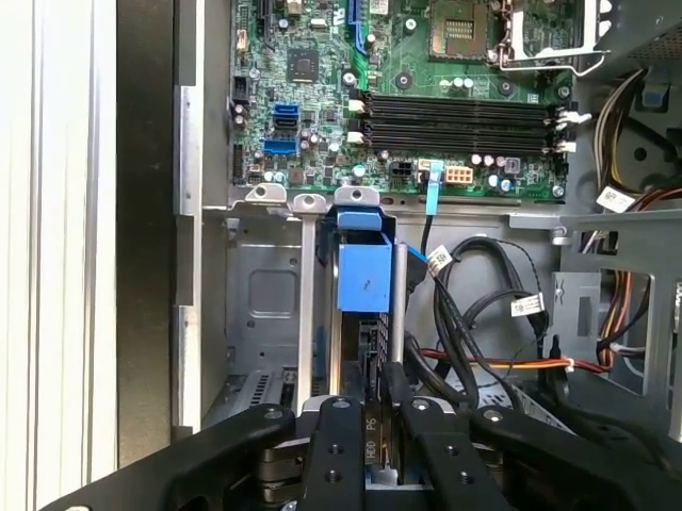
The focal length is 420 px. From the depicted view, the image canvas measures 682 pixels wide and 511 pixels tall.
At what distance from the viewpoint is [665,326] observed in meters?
0.22

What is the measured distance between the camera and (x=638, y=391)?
27.0 cm

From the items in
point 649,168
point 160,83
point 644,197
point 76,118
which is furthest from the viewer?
point 649,168

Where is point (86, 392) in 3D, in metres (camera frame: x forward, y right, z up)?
(0.314, -0.193, -0.100)

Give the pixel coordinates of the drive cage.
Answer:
[261,303]

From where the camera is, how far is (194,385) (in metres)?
0.15

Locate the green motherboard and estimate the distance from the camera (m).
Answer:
(321, 96), 0.296 m

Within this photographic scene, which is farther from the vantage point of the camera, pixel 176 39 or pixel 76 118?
pixel 76 118

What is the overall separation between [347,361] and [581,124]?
274 millimetres

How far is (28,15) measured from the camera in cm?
29.5

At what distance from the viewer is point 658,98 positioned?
321 mm

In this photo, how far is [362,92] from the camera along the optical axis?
0.28m

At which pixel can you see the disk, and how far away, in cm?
(362,279), 16.3 cm

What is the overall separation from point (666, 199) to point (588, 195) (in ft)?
0.17

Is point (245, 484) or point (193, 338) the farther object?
point (193, 338)

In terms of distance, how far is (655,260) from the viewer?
0.23 metres

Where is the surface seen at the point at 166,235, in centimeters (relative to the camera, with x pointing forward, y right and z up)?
(14.3, -6.0, 0.8)

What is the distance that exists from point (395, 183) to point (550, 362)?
0.16 meters

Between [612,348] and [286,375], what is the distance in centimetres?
21.9

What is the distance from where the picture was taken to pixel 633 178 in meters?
0.32
